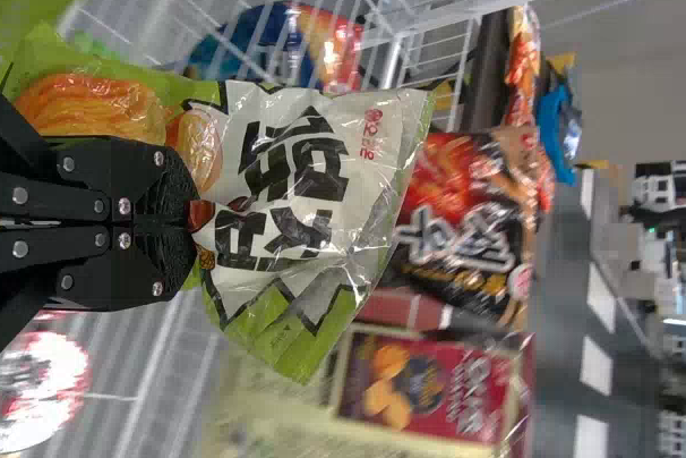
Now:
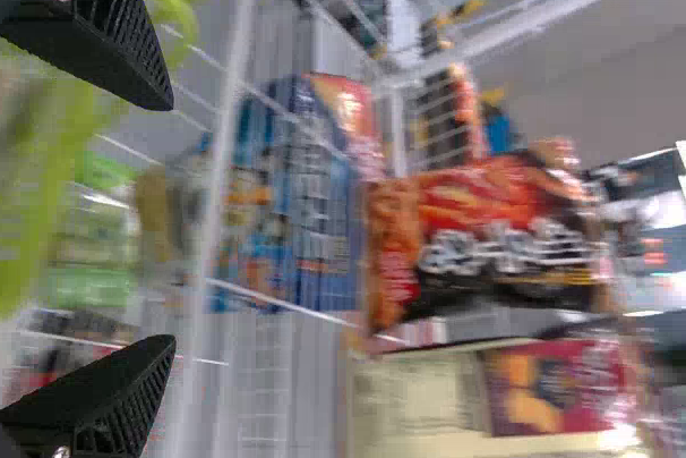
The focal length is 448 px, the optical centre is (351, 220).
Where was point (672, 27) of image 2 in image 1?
out of view
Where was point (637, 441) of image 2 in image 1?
out of view
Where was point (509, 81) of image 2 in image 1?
[589, 48]
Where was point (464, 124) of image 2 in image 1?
[516, 88]
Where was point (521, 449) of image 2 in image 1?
[362, 436]
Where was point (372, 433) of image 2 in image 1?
[231, 381]
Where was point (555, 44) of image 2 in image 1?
[652, 15]
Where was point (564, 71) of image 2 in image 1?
[653, 49]
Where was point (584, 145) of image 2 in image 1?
[655, 136]
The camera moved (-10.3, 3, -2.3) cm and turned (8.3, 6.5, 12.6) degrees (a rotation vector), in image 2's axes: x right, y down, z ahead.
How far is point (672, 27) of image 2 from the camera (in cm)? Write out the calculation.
In image 1: out of view, so can't triangulate
Depth: about 154.9 cm
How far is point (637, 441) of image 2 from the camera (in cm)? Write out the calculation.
In image 1: out of view, so can't triangulate
Depth: about 31.1 cm
